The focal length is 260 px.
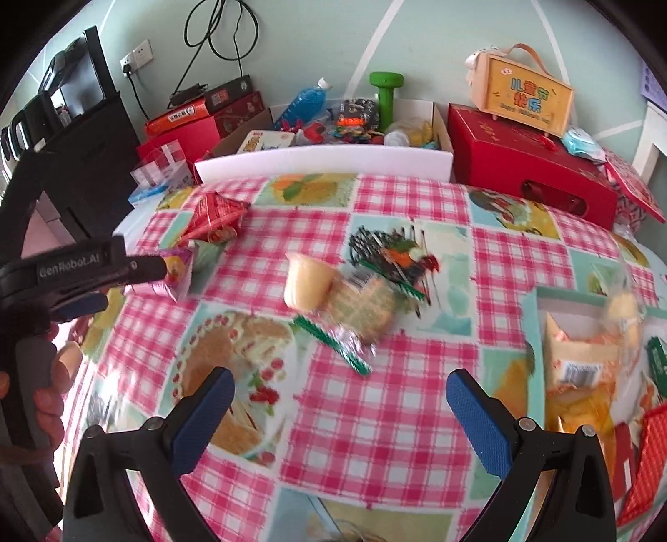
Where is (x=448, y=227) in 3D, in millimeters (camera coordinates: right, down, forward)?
(112, -68, 237)

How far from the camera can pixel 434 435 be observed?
5.75 inches

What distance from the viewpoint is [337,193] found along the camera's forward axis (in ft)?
0.921

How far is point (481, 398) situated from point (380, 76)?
56.9 cm

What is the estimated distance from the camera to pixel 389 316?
0.592 ft

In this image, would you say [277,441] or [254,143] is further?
[254,143]

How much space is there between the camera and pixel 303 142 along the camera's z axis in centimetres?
45.0

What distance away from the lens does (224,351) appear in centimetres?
19.7

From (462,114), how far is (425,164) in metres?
0.236

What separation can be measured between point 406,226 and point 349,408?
0.583ft

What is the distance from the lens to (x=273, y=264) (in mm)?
243

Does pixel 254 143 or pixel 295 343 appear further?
pixel 254 143

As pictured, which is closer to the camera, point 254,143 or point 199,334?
point 199,334

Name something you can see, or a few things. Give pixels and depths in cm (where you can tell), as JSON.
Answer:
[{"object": "pale yellow jelly cup", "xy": [307, 284], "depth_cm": 19.0}, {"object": "orange packet", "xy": [580, 367]}, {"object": "teal-rimmed tray", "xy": [530, 317], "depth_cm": 16.5}, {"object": "clear-wrapped biscuit packet", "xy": [363, 309]}]

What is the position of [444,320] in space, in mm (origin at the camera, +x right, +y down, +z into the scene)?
(86, 21, 194)

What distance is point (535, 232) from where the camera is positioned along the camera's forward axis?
21.9 cm

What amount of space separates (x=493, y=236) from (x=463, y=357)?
0.136 m

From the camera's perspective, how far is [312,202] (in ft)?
0.912
